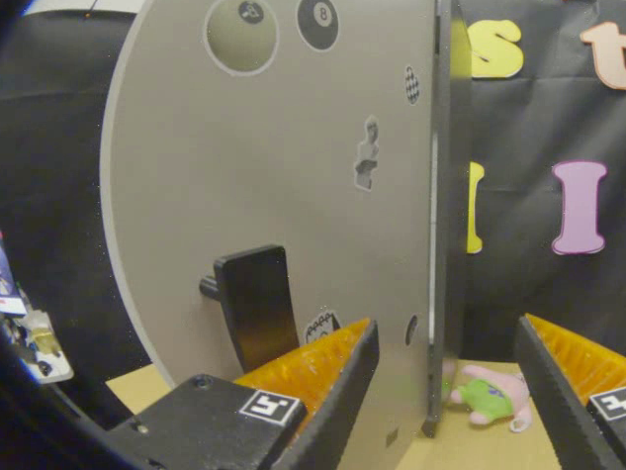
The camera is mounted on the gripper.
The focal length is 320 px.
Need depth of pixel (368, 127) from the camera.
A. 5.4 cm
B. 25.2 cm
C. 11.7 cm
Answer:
B. 25.2 cm
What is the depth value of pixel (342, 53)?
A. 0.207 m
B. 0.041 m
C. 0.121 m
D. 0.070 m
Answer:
A. 0.207 m
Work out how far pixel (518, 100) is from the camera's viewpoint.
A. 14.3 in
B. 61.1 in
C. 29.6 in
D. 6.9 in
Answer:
C. 29.6 in
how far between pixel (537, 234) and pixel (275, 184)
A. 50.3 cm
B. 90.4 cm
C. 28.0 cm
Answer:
B. 90.4 cm
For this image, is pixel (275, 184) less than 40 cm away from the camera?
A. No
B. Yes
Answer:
B. Yes
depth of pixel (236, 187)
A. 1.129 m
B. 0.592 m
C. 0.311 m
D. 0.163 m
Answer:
D. 0.163 m
